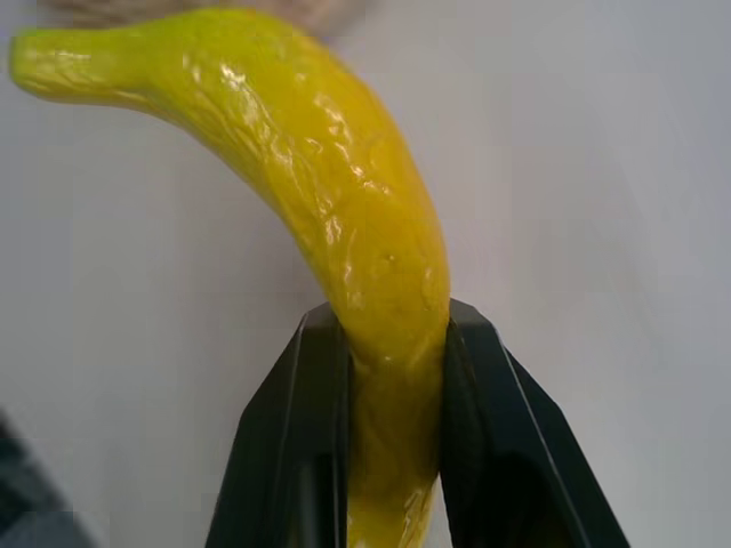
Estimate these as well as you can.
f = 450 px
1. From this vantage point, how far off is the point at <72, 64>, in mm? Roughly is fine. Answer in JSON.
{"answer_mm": 82}
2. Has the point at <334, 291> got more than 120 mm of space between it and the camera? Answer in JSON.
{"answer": false}
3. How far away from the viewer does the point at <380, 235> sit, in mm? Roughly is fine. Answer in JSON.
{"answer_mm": 69}
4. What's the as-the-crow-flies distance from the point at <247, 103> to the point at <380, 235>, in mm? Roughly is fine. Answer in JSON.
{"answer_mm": 30}
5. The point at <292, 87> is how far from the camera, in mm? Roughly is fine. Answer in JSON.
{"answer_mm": 70}
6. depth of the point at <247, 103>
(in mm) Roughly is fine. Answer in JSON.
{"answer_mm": 71}
